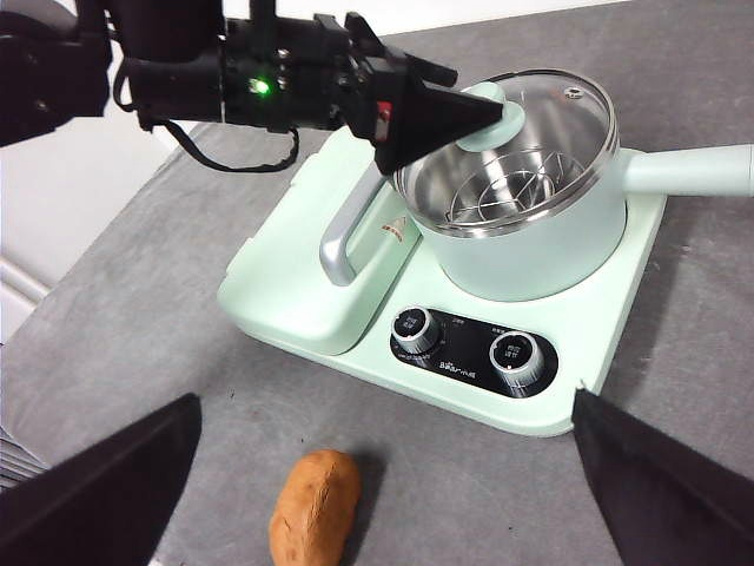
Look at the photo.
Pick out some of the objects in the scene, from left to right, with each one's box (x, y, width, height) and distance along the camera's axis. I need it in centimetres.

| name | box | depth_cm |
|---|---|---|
| orange sweet potato | [269, 449, 92, 117] | 37.5 |
| mint green saucepan | [393, 70, 361, 231] | 33.9 |

